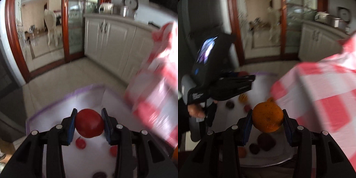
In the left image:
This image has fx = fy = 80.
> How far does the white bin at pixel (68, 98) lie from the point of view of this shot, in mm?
212 millimetres
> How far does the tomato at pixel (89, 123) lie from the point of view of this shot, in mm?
92 millimetres
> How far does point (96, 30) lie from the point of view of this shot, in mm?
883 millimetres
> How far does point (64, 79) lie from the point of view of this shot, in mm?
1077 millimetres
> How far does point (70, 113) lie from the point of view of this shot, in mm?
253 millimetres
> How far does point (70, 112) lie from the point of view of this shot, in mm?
251 millimetres
